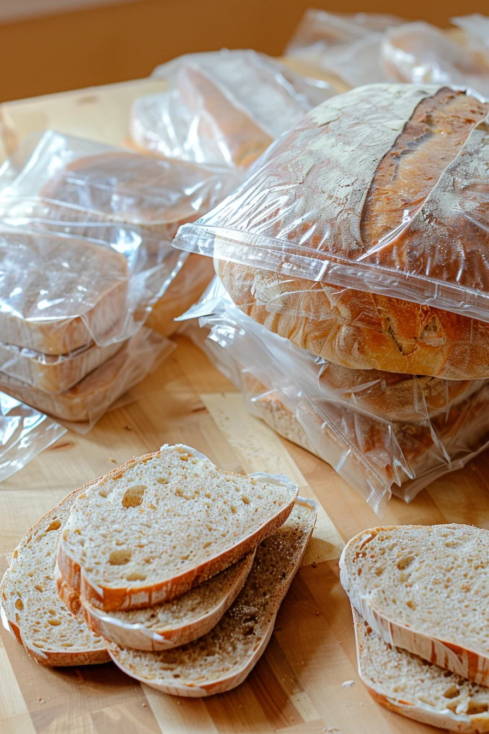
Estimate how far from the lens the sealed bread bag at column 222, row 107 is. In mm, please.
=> 1225 millimeters
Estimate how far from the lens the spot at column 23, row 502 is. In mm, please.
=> 926 millimeters
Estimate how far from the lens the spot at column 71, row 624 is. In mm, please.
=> 803 millimeters
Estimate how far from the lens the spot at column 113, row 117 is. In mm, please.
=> 1395 millimeters
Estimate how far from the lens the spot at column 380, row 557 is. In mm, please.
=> 831 millimeters
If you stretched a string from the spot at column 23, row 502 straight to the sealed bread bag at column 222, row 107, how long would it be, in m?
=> 0.504 meters
